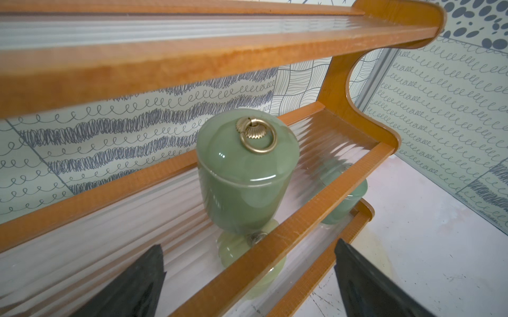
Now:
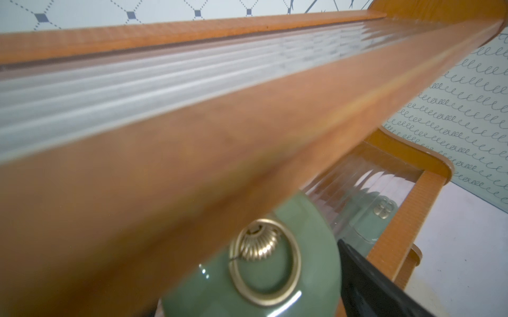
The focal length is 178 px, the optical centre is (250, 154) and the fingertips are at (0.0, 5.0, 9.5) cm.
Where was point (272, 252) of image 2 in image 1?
[262, 136]
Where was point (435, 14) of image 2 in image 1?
[397, 17]
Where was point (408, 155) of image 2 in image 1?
[371, 130]
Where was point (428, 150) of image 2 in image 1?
[385, 126]
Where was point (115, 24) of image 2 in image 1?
out of view
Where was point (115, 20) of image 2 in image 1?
out of view
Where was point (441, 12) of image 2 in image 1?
[401, 17]
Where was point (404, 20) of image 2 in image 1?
[376, 19]
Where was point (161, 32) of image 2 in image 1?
[204, 5]
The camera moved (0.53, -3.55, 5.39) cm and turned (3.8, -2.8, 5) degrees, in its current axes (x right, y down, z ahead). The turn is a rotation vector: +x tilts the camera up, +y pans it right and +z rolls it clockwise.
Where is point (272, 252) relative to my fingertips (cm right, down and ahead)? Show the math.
In image 1: (262, 136)
Lens distortion: small, but non-square pixels can throw off triangulation
Depth by eye ≈ 6.1 cm
Right of the camera ≈ 0.7 cm
Down from the camera ≈ 3.2 cm
From the fingertips = (right, down, depth) − fingertips = (0.7, 3.2, 6.1) − (0.0, 5.0, 9.5) = (0.7, -1.8, -3.4) cm
If I closed now, would that point be between the fingertips? no
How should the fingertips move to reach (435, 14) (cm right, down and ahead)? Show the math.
In image 1: (397, 17)
Lens distortion: small
With the camera's turn undone = (397, 17) rotated by (-3.8, 2.8, -5) degrees = (392, 18)
Parallax in x = 392 − 435 = -43 px
Pixels from centre = 392 − 250 = 142 px
Depth = (focal length × move right − pixels from centre × move ahead) ÷ parallax = (178 × 0.53 − 142 × 5.39) ÷ (-43) = (94.34 − 765.38) ÷ (-43) = -671.04 ÷ (-43) = 15.6 cm
Right of the camera ≈ 16.3 cm
Down from the camera ≈ -11.5 cm
From the fingertips = (right, down, depth) − fingertips = (16.3, -11.5, 15.6) − (0.0, 5.0, 9.5) = (16.3, -16.5, 6.1) cm
If I closed now, would that point be between the fingertips? no
